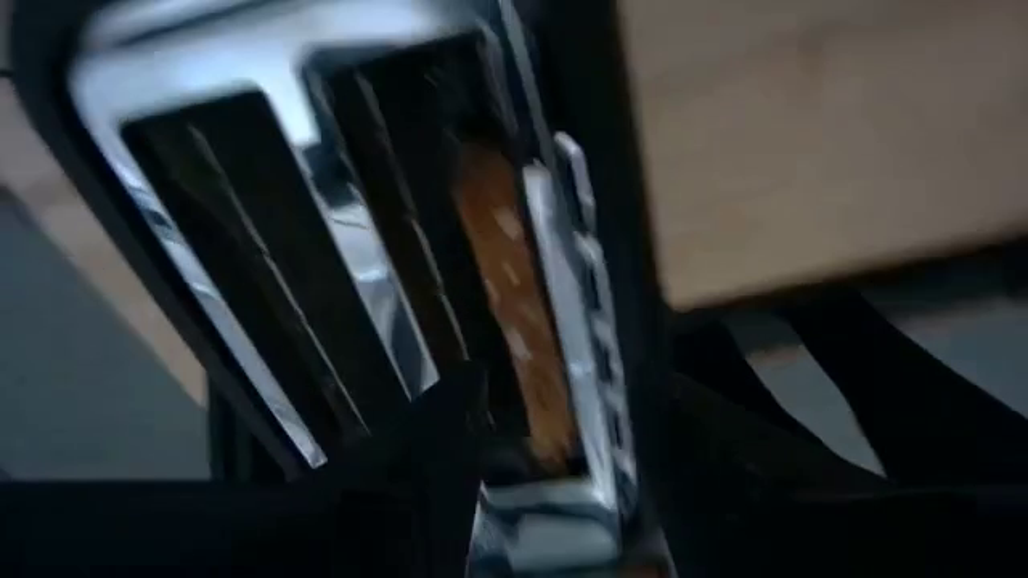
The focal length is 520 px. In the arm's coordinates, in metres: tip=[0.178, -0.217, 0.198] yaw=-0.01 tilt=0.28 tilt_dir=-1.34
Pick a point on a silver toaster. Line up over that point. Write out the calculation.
Silver toaster: at (386, 209)
Going straight down, the gripper lands at: (547, 288)
Gap right in the picture ≈ -0.039 m
Gap up in the picture ≈ 0.024 m
Picture right, in the arm's axes = (cos(yaw), sin(yaw)) = (cos(-0.01), sin(-0.01)) = (1.000, -0.010)
Picture up, in the arm's axes = (-sin(yaw), cos(yaw)) = (0.010, 1.000)
Move = gap right × picture right + gap up × picture up = -0.039 × (1.000, -0.010) + 0.024 × (0.010, 1.000) = (-0.039, 0.024) m
Target = tip + move = (0.178, -0.217) + (-0.039, 0.024) = (0.139, -0.193) m
Distance to move = √((-0.039)² + 0.024²) = 0.046 m
Lined up already (within 0.02 m)? 0.046 ≥ 0.02, so no
